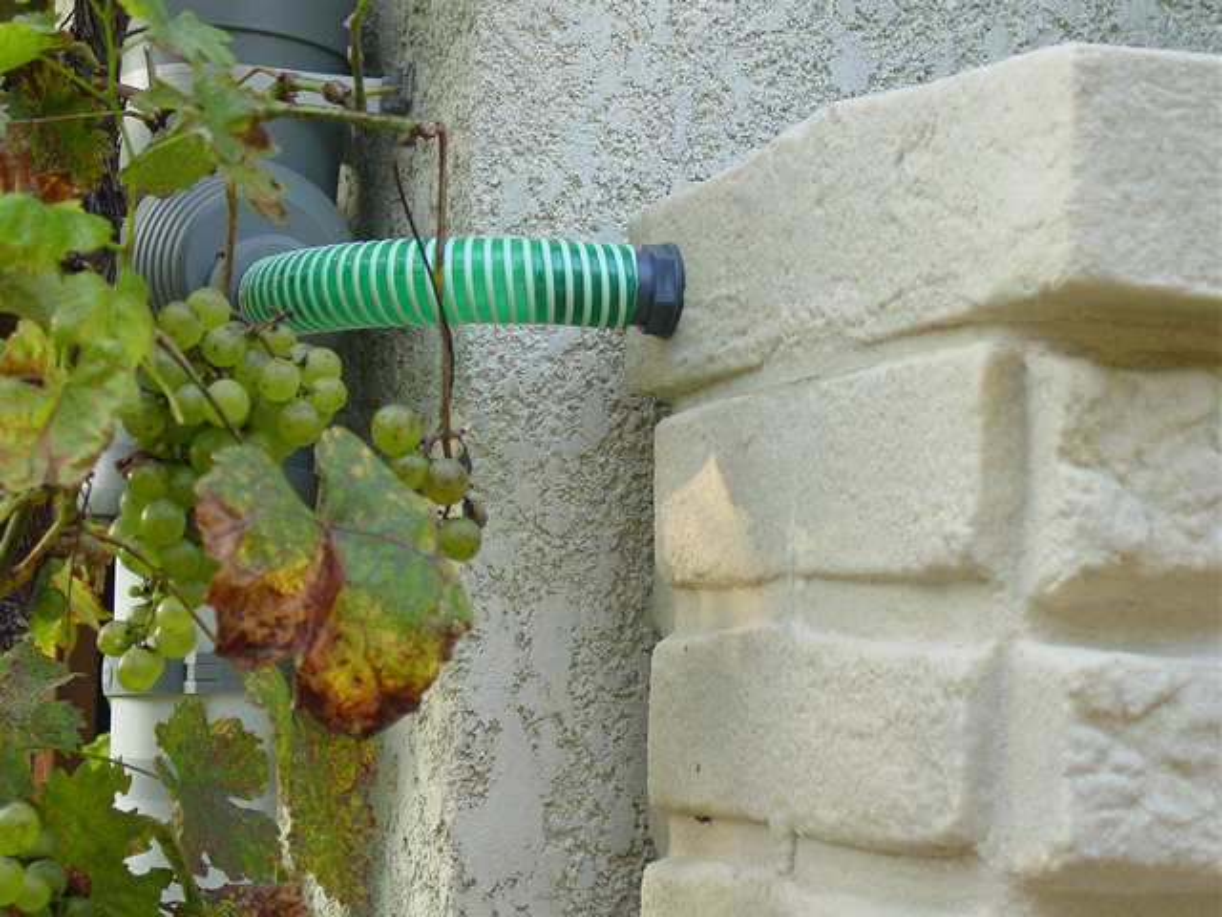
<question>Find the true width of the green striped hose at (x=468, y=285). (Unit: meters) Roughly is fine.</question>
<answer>0.04m</answer>
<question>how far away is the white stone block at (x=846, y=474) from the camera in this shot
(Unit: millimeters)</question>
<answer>999mm</answer>
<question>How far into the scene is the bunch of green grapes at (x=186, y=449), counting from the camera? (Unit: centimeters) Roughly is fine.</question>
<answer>90cm</answer>
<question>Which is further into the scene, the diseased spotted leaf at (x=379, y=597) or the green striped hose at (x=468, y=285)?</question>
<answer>the green striped hose</answer>
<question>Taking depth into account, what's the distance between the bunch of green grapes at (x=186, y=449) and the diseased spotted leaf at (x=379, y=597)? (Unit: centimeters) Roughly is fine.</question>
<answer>13cm</answer>
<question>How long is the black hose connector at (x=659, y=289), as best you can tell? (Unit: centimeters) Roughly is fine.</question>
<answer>4cm</answer>
